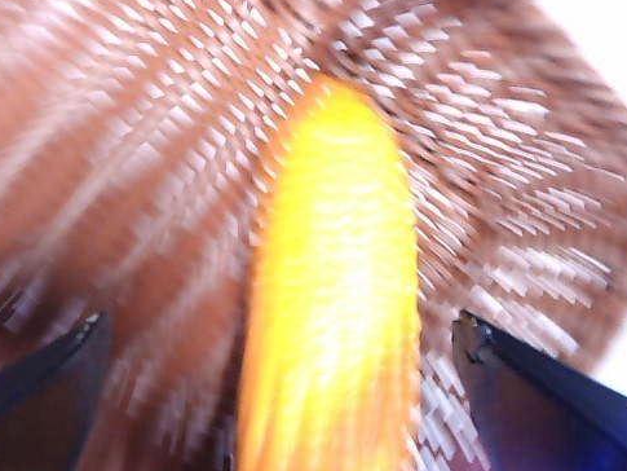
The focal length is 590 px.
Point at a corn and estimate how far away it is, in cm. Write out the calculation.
Pixel: (332, 331)
Opposite edges: (250, 298), (417, 304)
Apparent span = sqrt((417 - 250)^2 + (304 - 298)^2) = 167 px
Real span: about 3.9 cm
Depth = focal length * real span / apparent span = 590 * 3.9 / 167 = 13.8 cm
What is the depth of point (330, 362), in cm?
12.2
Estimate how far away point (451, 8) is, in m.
0.174
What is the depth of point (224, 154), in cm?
17.6
